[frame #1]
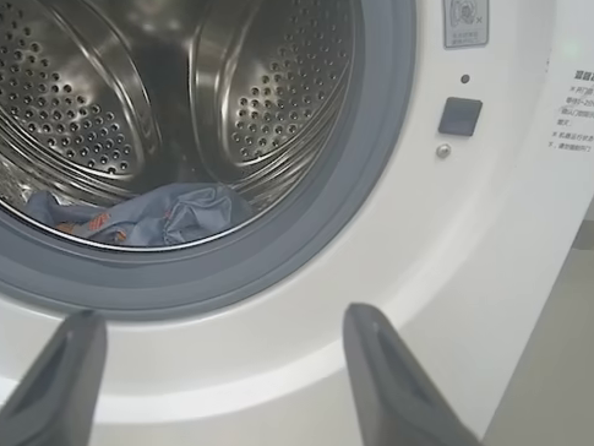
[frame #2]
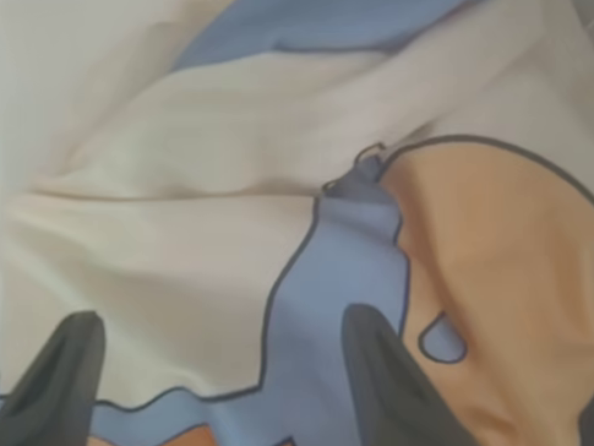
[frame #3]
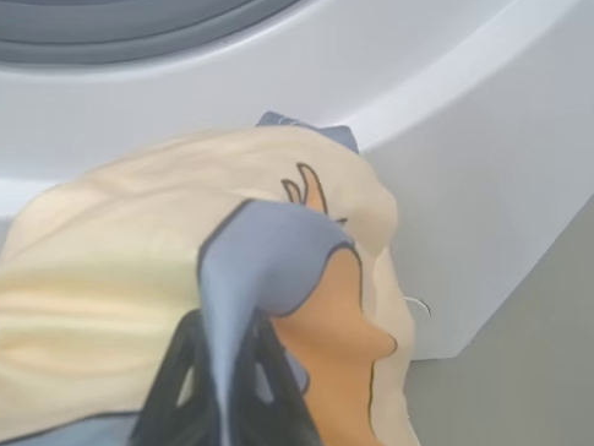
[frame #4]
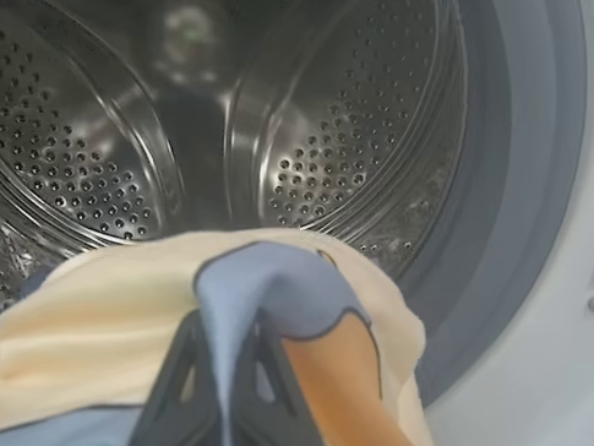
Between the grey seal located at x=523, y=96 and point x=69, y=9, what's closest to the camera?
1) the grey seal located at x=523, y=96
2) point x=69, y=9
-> 1)
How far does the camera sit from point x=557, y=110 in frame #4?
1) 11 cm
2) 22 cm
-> 2)
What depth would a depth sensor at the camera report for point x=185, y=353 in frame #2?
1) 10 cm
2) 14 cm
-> 2)
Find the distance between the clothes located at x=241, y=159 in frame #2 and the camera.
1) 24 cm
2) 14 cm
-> 2)
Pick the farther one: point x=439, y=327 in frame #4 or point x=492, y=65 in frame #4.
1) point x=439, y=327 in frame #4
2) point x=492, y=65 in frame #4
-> 1)
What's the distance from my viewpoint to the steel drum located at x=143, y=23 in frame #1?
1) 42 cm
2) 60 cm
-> 2)
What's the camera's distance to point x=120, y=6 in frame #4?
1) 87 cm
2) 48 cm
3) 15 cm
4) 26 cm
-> 2)
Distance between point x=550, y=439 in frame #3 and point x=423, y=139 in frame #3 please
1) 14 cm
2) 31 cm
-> 2)
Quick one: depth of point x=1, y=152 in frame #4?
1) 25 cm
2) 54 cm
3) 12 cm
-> 2)
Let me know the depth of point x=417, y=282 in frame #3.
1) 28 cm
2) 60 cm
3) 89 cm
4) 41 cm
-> 4)
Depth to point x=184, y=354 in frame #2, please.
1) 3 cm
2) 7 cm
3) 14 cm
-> 3)
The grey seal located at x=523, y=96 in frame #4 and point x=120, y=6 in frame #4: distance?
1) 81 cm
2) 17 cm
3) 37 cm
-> 3)
